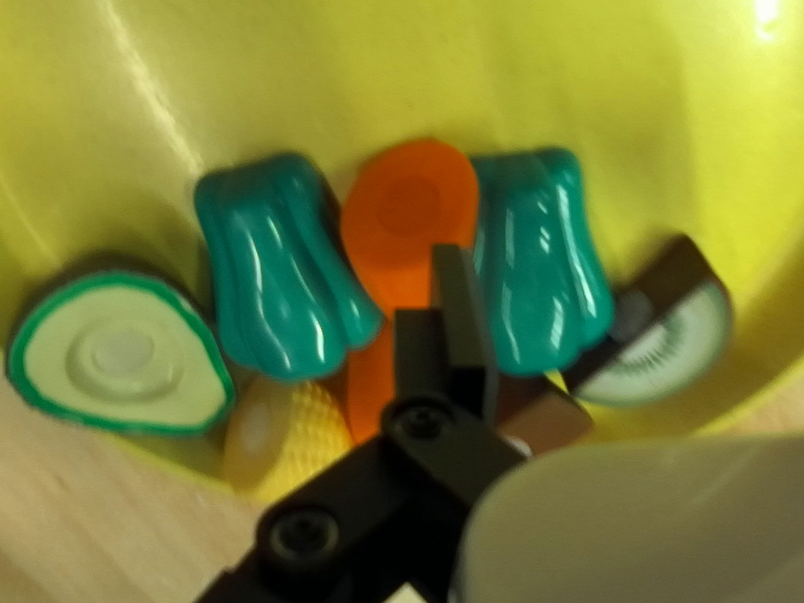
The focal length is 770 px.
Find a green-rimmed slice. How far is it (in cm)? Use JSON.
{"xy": [113, 359], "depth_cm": 20.9}
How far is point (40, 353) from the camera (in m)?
0.195
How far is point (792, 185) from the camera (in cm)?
20.4
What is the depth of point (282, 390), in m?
0.219
